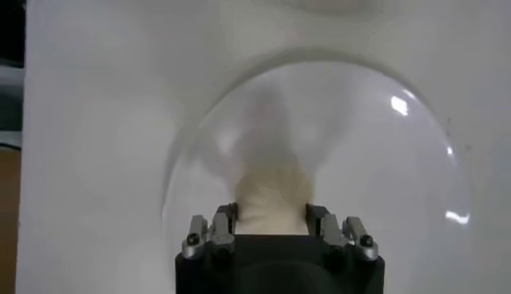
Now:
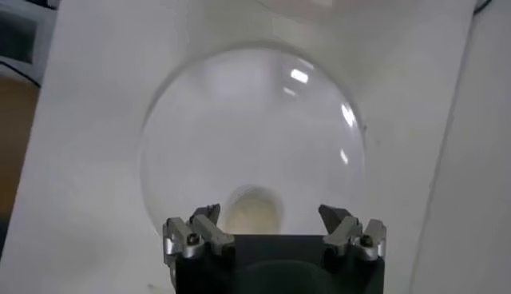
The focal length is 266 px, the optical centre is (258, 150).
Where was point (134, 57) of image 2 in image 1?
[131, 103]
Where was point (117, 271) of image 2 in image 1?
out of view
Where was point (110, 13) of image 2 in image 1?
[86, 52]
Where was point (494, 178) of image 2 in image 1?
out of view
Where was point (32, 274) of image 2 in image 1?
out of view
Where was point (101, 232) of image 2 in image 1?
out of view
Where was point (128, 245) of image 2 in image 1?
out of view
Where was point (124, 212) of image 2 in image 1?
out of view
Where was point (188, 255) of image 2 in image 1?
on the gripper
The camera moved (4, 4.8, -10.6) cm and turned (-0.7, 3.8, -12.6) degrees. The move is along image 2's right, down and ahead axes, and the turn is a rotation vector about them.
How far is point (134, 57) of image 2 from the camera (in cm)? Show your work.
Match in image 1: (131, 103)
Lens distortion: small
With the camera's turn undone = (131, 103) rotated by (0.7, -3.8, 12.6) degrees = (123, 68)
Parallax in x = 123 - 134 = -11 px
Pixels from centre = 123 - 258 = -135 px
Depth = (focal length × move right - pixels from centre × move ahead) / parallax = (266 × 4 - (-135) × (-10.6)) / (-11) = (1064 - 1431) / (-11) = -367 / (-11) = 33.4 cm
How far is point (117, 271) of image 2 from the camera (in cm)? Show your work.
Match in image 1: out of view, so can't triangulate
Depth by eye ≈ 35.3 cm
